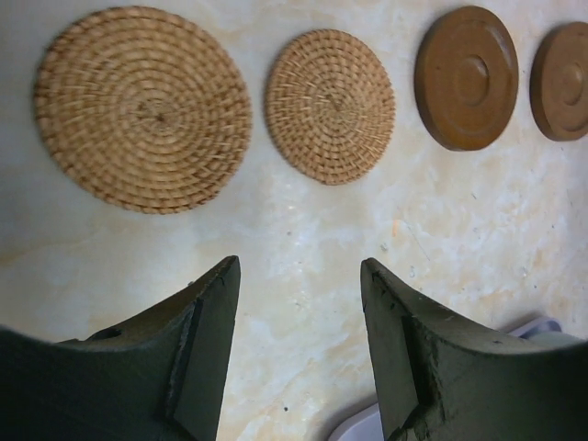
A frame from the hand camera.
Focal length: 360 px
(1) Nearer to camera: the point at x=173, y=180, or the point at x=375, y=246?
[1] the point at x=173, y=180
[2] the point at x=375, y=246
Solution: [1]
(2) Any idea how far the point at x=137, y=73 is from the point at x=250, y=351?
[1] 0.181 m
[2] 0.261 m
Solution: [1]
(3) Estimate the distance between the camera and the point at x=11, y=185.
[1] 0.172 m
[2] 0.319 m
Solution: [1]
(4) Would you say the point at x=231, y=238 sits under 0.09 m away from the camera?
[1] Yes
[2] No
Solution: [2]
